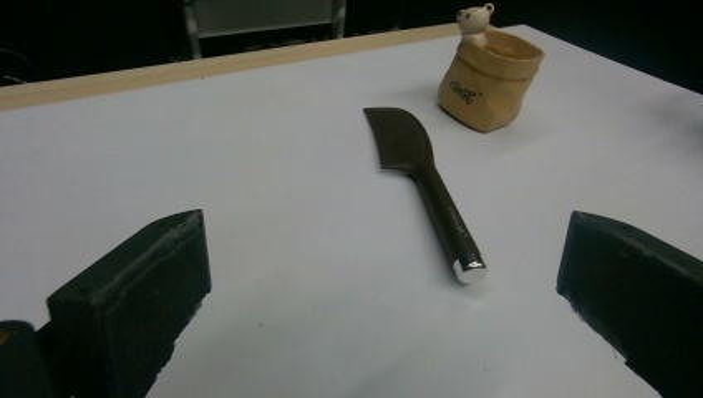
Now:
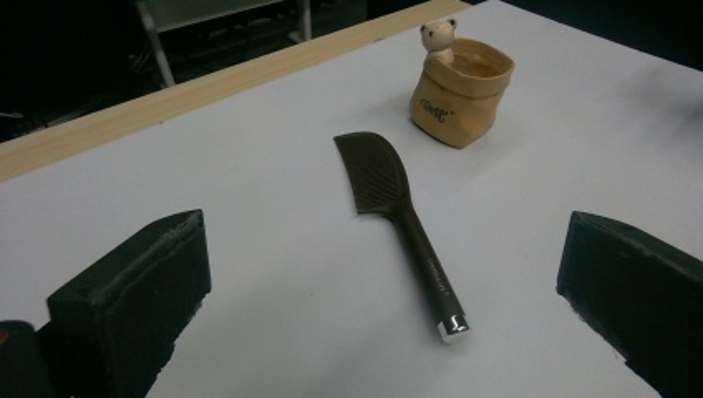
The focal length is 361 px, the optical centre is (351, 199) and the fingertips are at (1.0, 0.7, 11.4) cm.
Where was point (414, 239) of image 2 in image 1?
[435, 191]
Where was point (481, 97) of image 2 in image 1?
[510, 79]
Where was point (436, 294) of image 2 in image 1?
[455, 235]
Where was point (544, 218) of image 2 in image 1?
[560, 200]
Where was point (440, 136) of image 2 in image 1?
[465, 120]
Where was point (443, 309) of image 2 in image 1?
[460, 247]
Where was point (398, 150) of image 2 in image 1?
[424, 124]
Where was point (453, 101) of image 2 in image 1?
[482, 83]
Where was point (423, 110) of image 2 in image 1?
[452, 93]
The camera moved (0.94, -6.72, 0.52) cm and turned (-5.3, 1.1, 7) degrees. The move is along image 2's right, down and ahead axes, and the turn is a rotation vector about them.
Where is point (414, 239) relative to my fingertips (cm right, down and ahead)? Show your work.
In image 1: (435, 191)
Lens distortion: small
Corrected for the turn = (435, 191) rotated by (5.3, -1.1, -7) degrees = (425, 148)
Disparity in y = 148 − 239 = -91 px
Pixels from centre = 148 − 199 = -51 px
Depth = (focal length × move down − pixels from centre × move ahead) ÷ disparity = (361 × (-6.72) − (-51) × 0.52) ÷ (-91) = (-2425.92 − (-26.52)) ÷ (-91) = -2399.4 ÷ (-91) = 26.4 cm
Right of the camera = (x − centre x) × depth ÷ focal length = (414 − 351) × 26.4 ÷ 361 = 4.6 cm
Down from the camera = (y − centre y) × depth ÷ focal length = (239 − 199) × 26.4 ÷ 361 = 2.9 cm
From the fingertips = (right, down, depth) − fingertips = (4.6, 2.9, 26.4) − (1.0, 0.7, 11.4) = (3.6, 2.2, 15.0) cm
Between the fingers? no
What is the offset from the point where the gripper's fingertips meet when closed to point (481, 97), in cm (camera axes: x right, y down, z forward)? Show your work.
In image 1: (510, 79)
Lens distortion: small
Corrected for the turn = (510, 79) rotated by (5.3, -1.1, -7) degrees = (489, 23)
Disparity in y = 23 − 97 = -74 px
Pixels from centre = 23 − 199 = -176 px
Depth = (focal length × move down − pixels from centre × move ahead) ÷ disparity = (361 × (-6.72) − (-176) × 0.52) ÷ (-74) = (-2425.92 − (-91.52)) ÷ (-74) = -2334.4 ÷ (-74) = 31.5 cm
Right of the camera = (x − centre x) × depth ÷ focal length = (481 − 351) × 31.5 ÷ 361 = 11.3 cm
Down from the camera = (y − centre y) × depth ÷ focal length = (97 − 199) × 31.5 ÷ 361 = -8.9 cm
From the fingertips = (right, down, depth) − fingertips = (11.3, -8.9, 31.5) − (1.0, 0.7, 11.4) = (10.3, -9.6, 20.1) cm
Between the fingers? no
